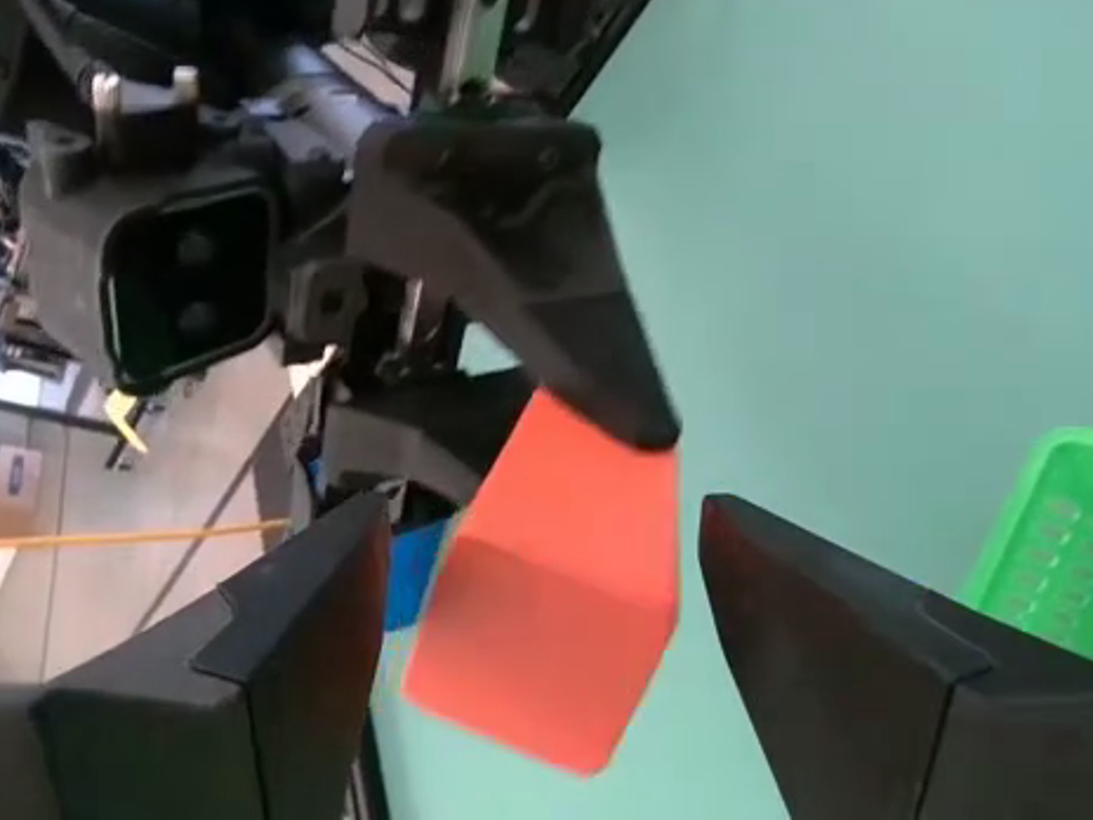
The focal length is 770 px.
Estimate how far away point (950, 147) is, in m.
0.288
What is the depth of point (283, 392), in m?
2.921
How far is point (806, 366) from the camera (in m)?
0.313
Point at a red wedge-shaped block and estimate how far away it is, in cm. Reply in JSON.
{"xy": [552, 609], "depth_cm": 9.6}
